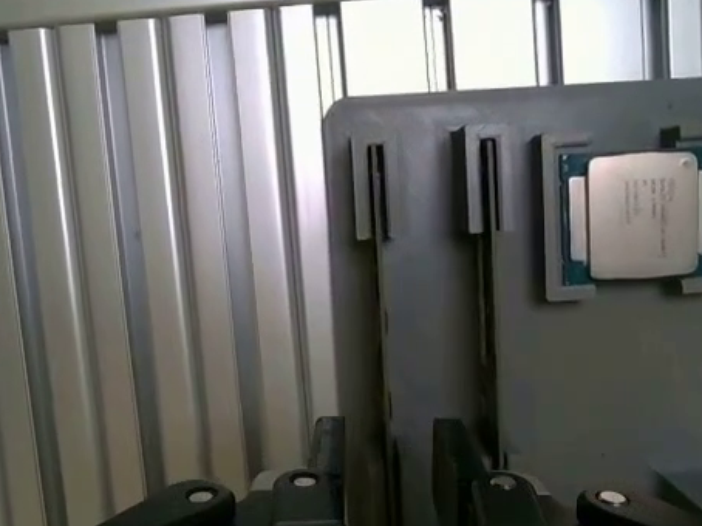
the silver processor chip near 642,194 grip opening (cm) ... 3.8
